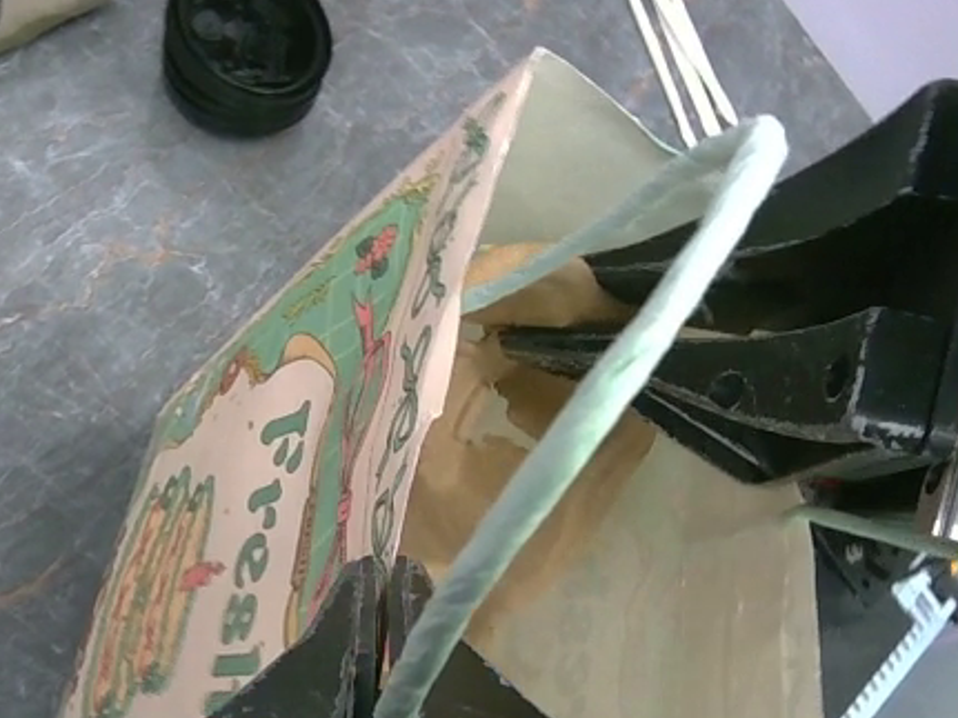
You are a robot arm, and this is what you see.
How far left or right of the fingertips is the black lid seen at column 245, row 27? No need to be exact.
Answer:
left by 8 cm
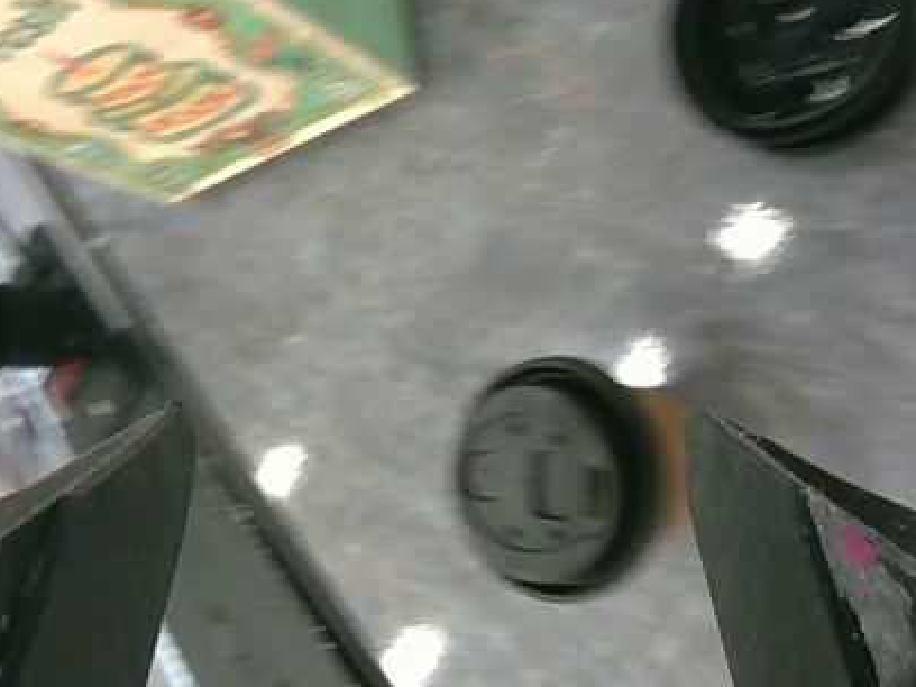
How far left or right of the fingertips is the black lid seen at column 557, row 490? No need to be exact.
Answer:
right by 4 cm
